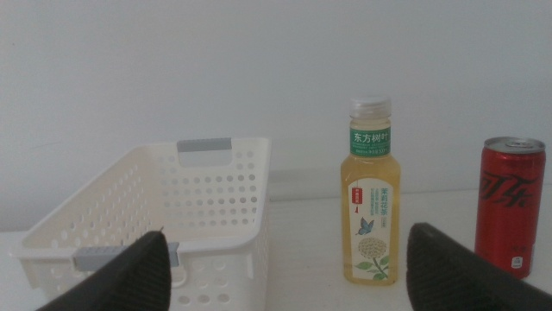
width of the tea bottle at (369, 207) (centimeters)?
Something like 5.6 cm.

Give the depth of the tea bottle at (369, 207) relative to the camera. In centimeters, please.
39.0 cm from the camera.

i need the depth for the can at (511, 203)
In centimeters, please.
I'd say 37.5 cm.

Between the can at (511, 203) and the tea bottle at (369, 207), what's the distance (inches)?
The distance is about 5.2 in.

